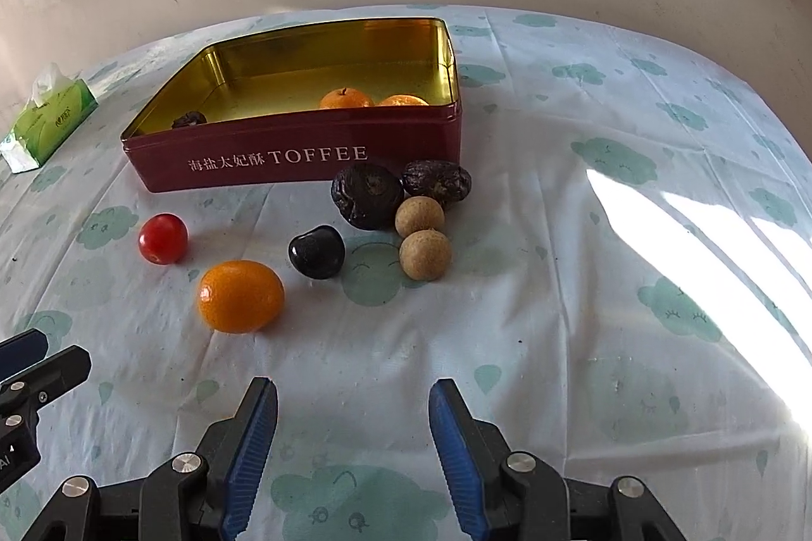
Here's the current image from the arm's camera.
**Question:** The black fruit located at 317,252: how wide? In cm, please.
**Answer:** 2.6 centimeters

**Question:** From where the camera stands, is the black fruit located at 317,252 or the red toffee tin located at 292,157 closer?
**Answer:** The black fruit

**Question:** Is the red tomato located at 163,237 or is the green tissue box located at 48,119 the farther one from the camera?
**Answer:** The green tissue box

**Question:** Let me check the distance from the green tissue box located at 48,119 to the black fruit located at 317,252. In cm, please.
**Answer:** 45.5 centimeters

